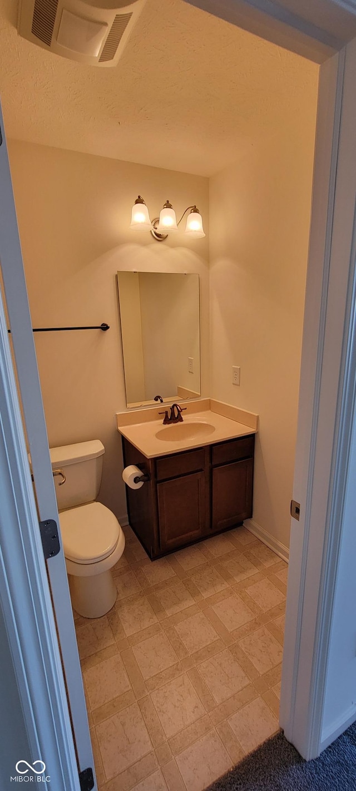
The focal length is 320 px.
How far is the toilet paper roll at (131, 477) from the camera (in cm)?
192.6
